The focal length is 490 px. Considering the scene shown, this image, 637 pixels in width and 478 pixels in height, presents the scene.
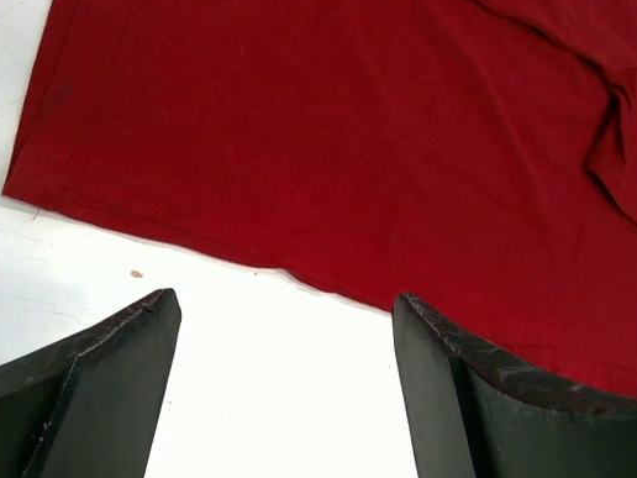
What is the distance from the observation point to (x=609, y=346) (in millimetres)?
448

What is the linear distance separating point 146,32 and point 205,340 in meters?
0.18

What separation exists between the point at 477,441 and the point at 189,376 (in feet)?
0.78

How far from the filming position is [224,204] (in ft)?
0.94

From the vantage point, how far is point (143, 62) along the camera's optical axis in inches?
10.45

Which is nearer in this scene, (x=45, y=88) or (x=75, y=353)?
(x=75, y=353)

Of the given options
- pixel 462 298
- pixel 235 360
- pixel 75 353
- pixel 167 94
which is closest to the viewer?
pixel 75 353

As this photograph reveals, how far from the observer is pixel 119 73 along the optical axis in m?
0.26

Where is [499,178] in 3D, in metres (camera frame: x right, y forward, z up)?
(0.140, 0.381, 0.047)

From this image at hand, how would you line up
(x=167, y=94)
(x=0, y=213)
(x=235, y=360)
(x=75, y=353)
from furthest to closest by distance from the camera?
(x=235, y=360) → (x=167, y=94) → (x=0, y=213) → (x=75, y=353)

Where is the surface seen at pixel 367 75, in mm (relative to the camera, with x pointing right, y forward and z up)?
(32, 327, 109)

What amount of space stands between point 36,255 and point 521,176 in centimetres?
34.6

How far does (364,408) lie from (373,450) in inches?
1.32

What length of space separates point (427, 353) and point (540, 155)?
34.3 cm

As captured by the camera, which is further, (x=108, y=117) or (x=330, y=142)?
(x=330, y=142)

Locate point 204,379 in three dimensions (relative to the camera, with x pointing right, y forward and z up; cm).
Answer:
(-7.0, 29.1, -8.6)

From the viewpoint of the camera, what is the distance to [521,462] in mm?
63

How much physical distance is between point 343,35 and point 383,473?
1.009 ft

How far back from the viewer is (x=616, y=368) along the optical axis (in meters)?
0.45

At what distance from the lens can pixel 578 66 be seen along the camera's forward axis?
1.349ft

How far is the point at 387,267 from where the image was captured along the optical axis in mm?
340

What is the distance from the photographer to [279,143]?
302mm

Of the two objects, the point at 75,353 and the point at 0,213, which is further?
the point at 0,213
